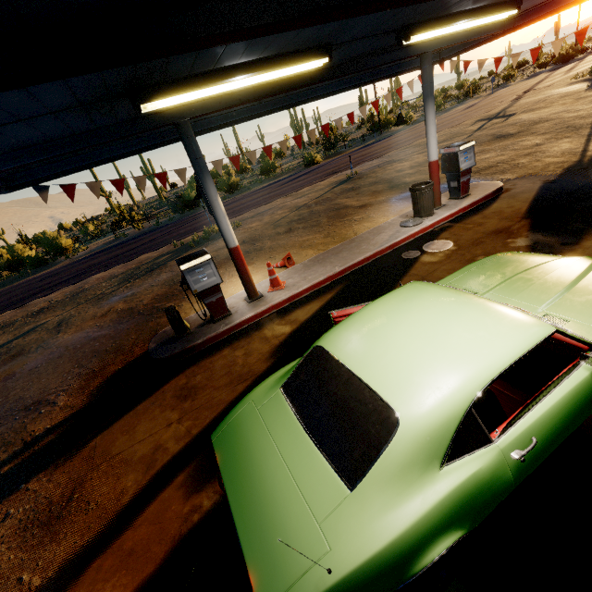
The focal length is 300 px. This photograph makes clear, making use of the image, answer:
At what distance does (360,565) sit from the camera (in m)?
1.71

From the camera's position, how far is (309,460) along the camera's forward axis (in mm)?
2303

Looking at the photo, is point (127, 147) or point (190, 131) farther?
point (127, 147)

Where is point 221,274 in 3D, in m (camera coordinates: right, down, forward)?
(-2.45, -0.72, 9.76)

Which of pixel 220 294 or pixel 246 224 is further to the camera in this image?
pixel 246 224

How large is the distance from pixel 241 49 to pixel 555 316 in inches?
179

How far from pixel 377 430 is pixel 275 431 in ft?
3.24

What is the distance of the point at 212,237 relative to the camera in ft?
47.6

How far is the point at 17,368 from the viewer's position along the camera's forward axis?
8203mm

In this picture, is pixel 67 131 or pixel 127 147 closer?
pixel 67 131

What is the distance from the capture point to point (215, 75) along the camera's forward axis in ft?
13.0

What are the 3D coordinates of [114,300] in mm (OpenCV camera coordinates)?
(-6606, 151, 10758)

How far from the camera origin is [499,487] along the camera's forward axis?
2.06 meters

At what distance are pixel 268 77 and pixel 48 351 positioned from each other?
9.37m

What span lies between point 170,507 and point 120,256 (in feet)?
54.4

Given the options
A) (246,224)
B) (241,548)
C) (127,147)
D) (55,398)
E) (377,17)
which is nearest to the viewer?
(241,548)

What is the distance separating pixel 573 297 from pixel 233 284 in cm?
749

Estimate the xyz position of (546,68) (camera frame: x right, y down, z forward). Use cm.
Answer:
(3577, -3246, 4231)

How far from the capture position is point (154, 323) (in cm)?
818

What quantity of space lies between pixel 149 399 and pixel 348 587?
469cm

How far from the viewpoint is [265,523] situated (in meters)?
2.12

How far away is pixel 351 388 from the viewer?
7.87ft

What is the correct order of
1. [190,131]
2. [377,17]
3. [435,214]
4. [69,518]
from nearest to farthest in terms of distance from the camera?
[69,518] < [377,17] < [190,131] < [435,214]
